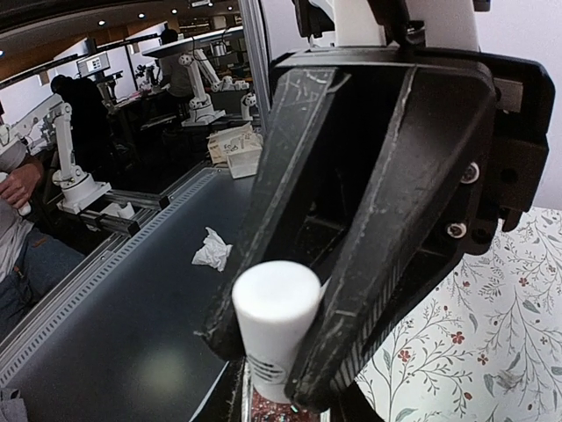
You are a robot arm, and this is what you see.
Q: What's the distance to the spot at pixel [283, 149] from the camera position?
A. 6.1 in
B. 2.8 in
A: B. 2.8 in
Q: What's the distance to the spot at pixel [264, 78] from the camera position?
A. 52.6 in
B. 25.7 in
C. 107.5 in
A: B. 25.7 in
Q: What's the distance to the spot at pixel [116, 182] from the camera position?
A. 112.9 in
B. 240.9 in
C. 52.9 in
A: A. 112.9 in
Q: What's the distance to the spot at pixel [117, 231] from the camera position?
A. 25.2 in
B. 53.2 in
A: A. 25.2 in
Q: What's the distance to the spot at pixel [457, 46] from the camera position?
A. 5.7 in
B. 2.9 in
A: B. 2.9 in
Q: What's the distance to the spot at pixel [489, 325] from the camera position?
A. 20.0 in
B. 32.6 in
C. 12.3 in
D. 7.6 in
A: C. 12.3 in
